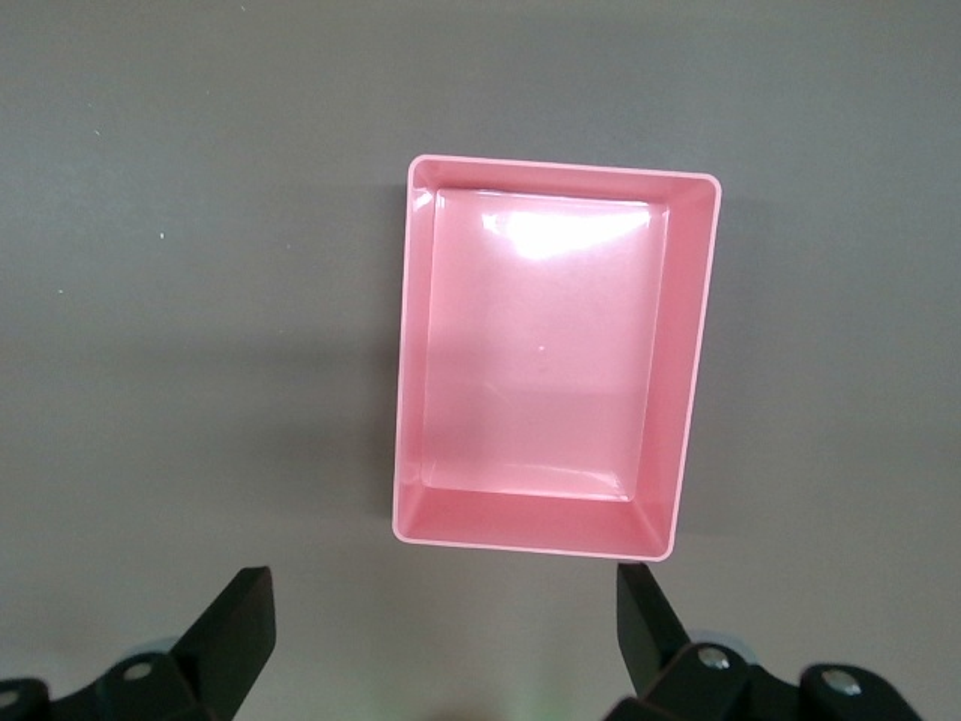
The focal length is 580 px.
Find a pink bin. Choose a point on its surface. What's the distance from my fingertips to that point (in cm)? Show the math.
Where the fingertips would meet: at (445, 574), depth ≈ 16.4 cm
Pink bin: at (556, 278), depth ≈ 55.4 cm
Ahead = object depth − fingertip depth = 55.4 − 16.4 = 39.0 cm
Right of the fingertips ≈ 8.0 cm
Down from the fingertips ≈ -14.0 cm
Straight-line distance = √(ahead² + right² + down²) = √(39.0² + 8.0² + (-14.0)²) = 42.2 cm
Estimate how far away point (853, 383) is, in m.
0.563
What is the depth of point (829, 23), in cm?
50.8
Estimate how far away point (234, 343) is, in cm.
57.6
